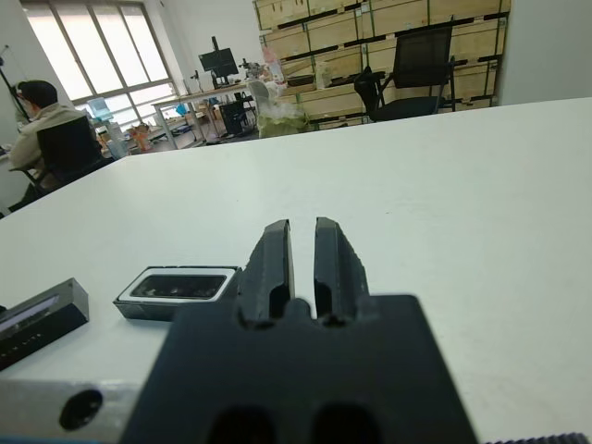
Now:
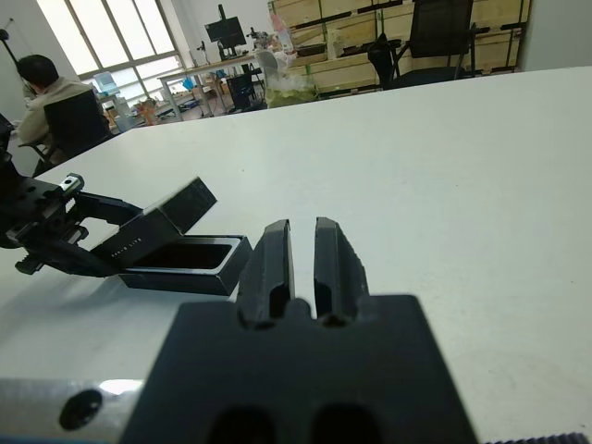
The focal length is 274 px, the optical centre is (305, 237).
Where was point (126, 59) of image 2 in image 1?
[120, 86]
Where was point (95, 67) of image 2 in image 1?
[89, 92]
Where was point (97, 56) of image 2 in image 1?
[91, 83]
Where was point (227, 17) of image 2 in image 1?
[220, 48]
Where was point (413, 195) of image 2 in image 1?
[396, 225]
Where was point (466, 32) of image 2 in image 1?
[446, 65]
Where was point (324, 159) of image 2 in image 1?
[313, 189]
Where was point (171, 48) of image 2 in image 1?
[165, 76]
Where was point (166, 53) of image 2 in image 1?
[159, 80]
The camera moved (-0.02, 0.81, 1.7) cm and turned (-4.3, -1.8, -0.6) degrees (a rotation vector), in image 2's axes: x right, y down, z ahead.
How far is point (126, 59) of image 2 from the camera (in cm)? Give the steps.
Same point in image 1: (120, 86)
Lens distortion: small
With the camera's turn undone = (120, 86) rotated by (4.3, 1.8, 0.6) degrees = (126, 60)
Disparity in y = 60 - 59 = 1 px, too small to triangulate
Estimated depth ≈ 382.1 cm
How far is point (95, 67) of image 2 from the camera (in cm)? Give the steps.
Same point in image 1: (89, 92)
Lens distortion: small
With the camera's turn undone = (89, 92) rotated by (4.3, 1.8, 0.6) degrees = (95, 66)
Disparity in y = 66 - 67 = -1 px, too small to triangulate
Estimated depth ≈ 344.1 cm
